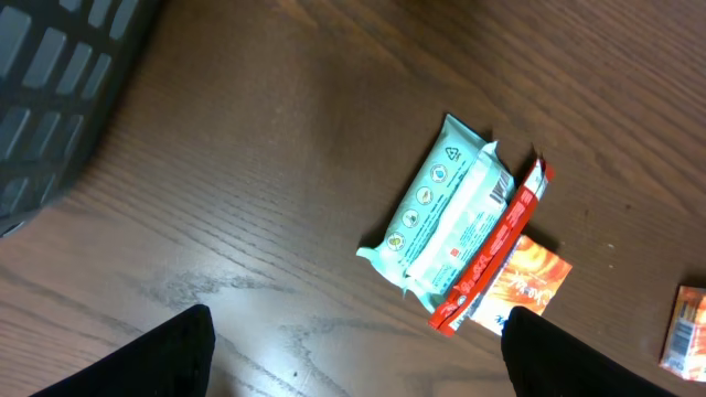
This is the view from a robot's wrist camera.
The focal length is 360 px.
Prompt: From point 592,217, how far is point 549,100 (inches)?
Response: Around 4.1 in

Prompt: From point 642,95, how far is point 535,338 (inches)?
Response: Around 12.1 in

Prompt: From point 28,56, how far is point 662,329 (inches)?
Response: Around 18.5 in

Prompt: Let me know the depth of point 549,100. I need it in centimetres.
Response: Around 28.0 cm

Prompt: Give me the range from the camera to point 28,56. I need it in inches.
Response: Around 5.5 in

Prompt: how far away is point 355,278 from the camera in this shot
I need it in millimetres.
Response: Around 275 mm

